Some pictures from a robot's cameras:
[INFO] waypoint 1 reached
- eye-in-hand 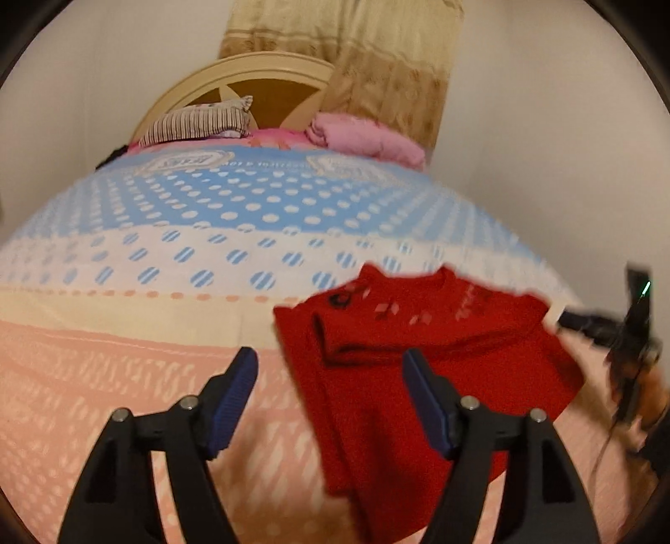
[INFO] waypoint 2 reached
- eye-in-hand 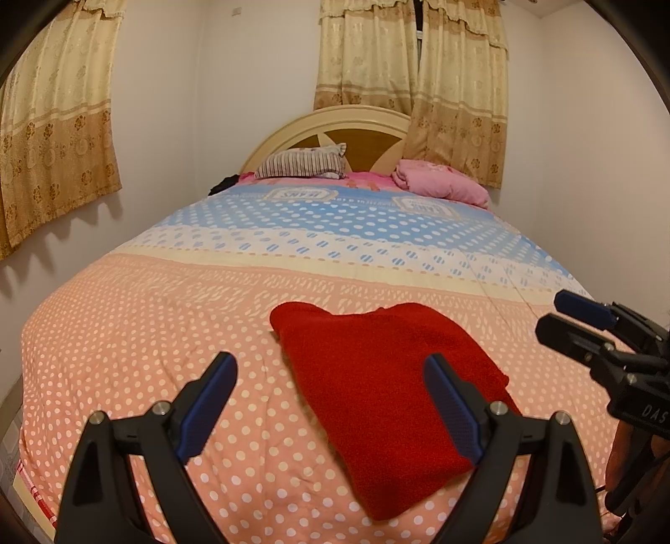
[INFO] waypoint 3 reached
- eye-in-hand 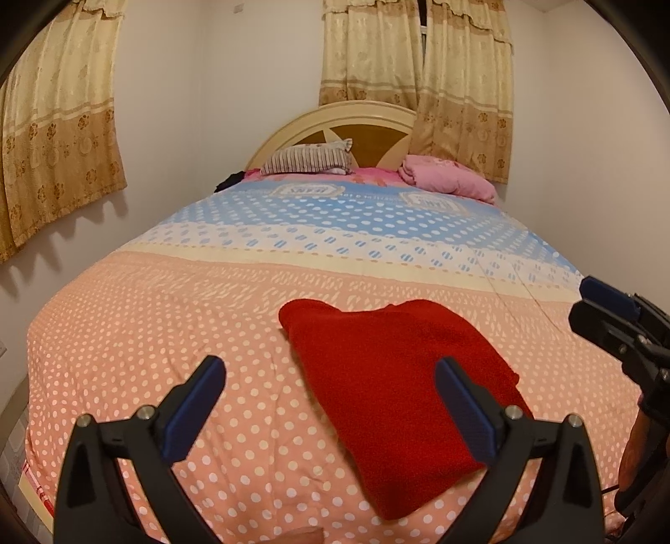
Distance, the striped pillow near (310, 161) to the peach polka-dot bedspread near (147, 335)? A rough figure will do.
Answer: ~1.51 m
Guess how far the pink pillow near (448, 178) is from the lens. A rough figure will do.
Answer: ~1.26 m
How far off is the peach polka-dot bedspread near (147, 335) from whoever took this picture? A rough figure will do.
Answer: ~0.32 m
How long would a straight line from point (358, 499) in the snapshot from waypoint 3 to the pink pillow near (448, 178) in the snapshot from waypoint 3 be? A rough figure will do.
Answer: ~1.51 m
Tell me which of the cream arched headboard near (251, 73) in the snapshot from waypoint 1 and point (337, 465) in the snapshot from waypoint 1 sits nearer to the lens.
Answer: Point (337, 465) in the snapshot from waypoint 1
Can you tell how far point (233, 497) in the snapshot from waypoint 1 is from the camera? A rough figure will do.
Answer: ~0.12 m
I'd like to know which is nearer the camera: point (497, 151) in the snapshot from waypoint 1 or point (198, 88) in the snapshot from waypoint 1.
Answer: Point (198, 88) in the snapshot from waypoint 1
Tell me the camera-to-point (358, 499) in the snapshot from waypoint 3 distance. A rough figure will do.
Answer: ~0.17 m
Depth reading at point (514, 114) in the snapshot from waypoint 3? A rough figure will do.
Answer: ~1.27 m
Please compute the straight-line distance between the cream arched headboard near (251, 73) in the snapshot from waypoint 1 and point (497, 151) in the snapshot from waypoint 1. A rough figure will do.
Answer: ~1.80 m
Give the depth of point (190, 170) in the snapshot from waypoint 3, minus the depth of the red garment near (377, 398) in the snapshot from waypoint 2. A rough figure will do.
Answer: 1.60 m
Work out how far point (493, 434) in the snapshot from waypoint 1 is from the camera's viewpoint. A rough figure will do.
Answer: ~0.06 m
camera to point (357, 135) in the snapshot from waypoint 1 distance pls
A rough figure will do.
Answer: ~1.04 m
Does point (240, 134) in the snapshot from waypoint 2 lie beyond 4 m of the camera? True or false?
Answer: False
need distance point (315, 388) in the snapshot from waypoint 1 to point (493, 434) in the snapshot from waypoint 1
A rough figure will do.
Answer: ~0.14 m
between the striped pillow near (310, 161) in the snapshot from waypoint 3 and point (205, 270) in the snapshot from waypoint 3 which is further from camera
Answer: The striped pillow near (310, 161) in the snapshot from waypoint 3
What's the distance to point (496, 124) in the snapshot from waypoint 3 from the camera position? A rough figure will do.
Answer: ~1.32 m
